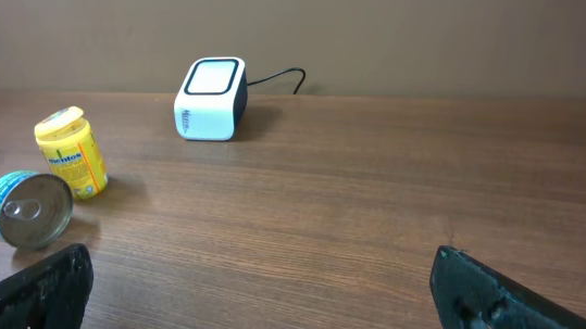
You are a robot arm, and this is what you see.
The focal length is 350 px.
- Give an estimate of the overall length of the yellow container. Report lengths in centimeters. Reply in plain English.
- The estimate for the length of the yellow container is 10.4cm.
- How far does the yellow container lie from the point of view of this shot in centimeters? Reply in plain English.
- The depth of the yellow container is 38.5cm.
- Please report the distance between the lens and the tin can at pixel (27, 199). Report lengths in centimeters. Reply in plain English.
- In this image, the depth of the tin can at pixel (27, 199) is roughly 33.4cm.
